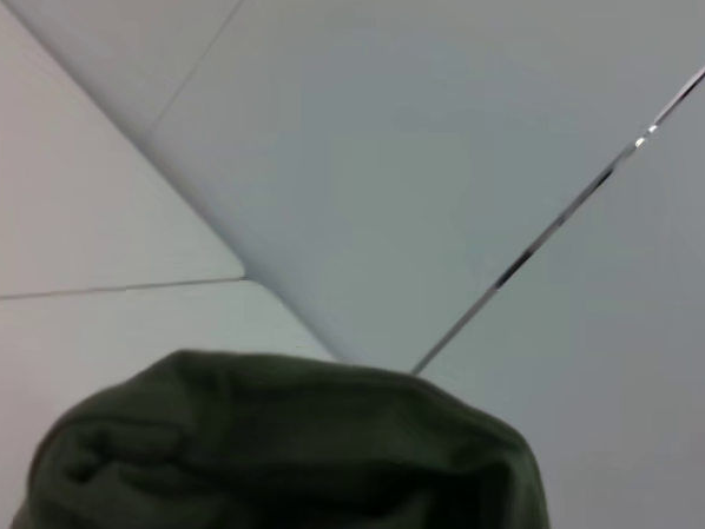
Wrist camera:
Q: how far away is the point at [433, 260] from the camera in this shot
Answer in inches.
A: 25.8
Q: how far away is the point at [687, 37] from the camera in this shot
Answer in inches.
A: 22.3
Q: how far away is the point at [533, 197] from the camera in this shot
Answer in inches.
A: 24.3
